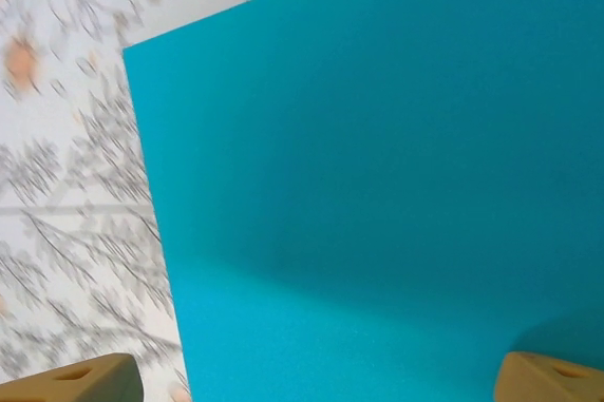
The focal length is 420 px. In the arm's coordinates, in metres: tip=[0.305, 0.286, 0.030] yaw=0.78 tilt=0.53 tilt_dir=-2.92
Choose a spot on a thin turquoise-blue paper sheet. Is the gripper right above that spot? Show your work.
Thin turquoise-blue paper sheet: at (400, 163)
Spot straight below the gripper: (348, 345)
Offset right in the picture ≈ 0.012 m
Offset up in the picture ≈ 0.047 m
Picture right, in the arm's axes = (cos(yaw), sin(yaw)) = (cos(0.78), sin(0.78)) = (0.711, 0.703)
Picture up, in the arm's axes = (-sin(yaw), cos(yaw)) = (-0.703, 0.711)
Move = offset right × picture right + offset up × picture up = 0.012 × (0.711, 0.703) + 0.047 × (-0.703, 0.711) = (-0.025, 0.042) m
New position = tip + move = (0.305, 0.286) + (-0.025, 0.042) = (0.280, 0.328) m
Length of the move = √((-0.025)² + 0.042²) = 0.049 m
Lined up (within 0.02 m)? 0.049 ≥ 0.02, so no
